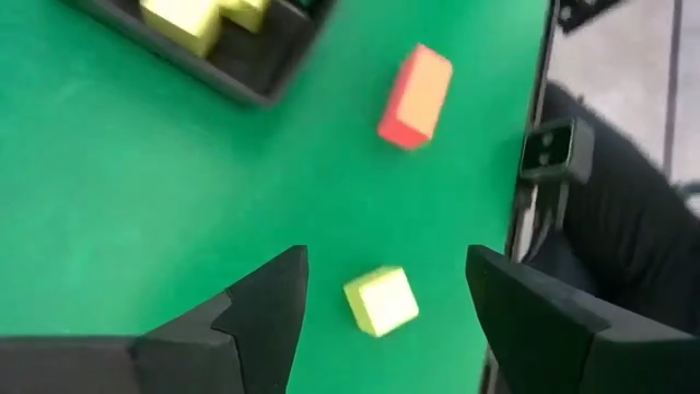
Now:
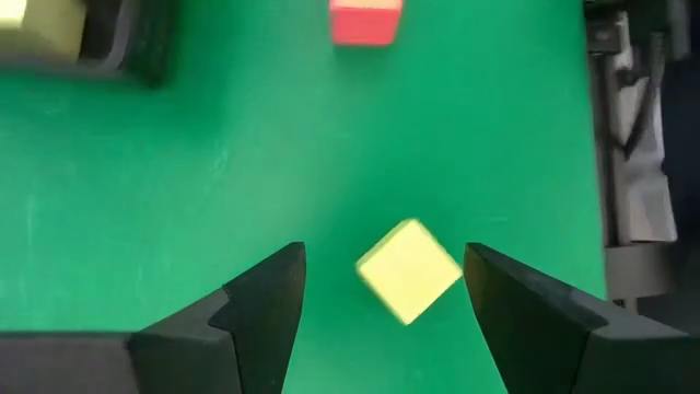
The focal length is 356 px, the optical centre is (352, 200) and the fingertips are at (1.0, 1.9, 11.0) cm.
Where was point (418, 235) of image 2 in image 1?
[402, 278]
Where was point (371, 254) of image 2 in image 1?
[363, 281]
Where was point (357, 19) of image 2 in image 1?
[401, 129]
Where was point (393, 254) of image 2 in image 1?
[381, 285]
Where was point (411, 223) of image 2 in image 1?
[400, 269]
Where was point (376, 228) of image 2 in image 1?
[366, 264]
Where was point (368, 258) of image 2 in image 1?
[360, 284]
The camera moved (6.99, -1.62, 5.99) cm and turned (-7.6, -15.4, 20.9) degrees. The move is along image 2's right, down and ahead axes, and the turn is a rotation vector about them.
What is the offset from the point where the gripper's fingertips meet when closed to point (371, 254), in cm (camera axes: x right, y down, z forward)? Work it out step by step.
In image 1: (363, 281)
Lens distortion: small
Without the rotation = (363, 281) rotated by (7.6, 15.4, -20.9) degrees = (480, 209)
Shift in x = 480 - 371 = 109 px
Pixels from centre = 480 - 352 = 128 px
Depth = (focal length × move right - pixels from centre × move ahead) / shift = (356 × 6.99 - 128 × 5.99) / 109 = (2488.44 - 766.72) / 109 = 1721.72 / 109 = 15.8 cm
Right of the camera = (x - centre x) × depth / focal length = (371 - 352) × 15.8 / 356 = 0.8 cm
Down from the camera = (y - centre y) × depth / focal length = (254 - 200) × 15.8 / 356 = 2.4 cm
From the fingertips = (right, down, depth) - fingertips = (0.8, 2.4, 15.8) - (1.0, 1.9, 11.0) = (-0.2, 0.5, 4.8) cm
Is that point where the fingertips would close? no
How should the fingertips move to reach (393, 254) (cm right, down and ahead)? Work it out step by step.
In image 1: (381, 285)
Lens distortion: small
Without the rotation = (381, 285) rotated by (7.6, 15.4, -20.9) degrees = (500, 207)
Shift in x = 500 - 393 = 107 px
Pixels from centre = 500 - 352 = 148 px
Depth = (focal length × move right - pixels from centre × move ahead) / shift = (356 × 6.99 - 148 × 5.99) / 107 = (2488.44 - 886.52) / 107 = 1601.92 / 107 = 15.0 cm
Right of the camera = (x - centre x) × depth / focal length = (393 - 352) × 15.0 / 356 = 1.7 cm
Down from the camera = (y - centre y) × depth / focal length = (254 - 200) × 15.0 / 356 = 2.3 cm
From the fingertips = (right, down, depth) - fingertips = (1.7, 2.3, 15.0) - (1.0, 1.9, 11.0) = (0.7, 0.4, 4.0) cm
Is that point where the fingertips would close? no
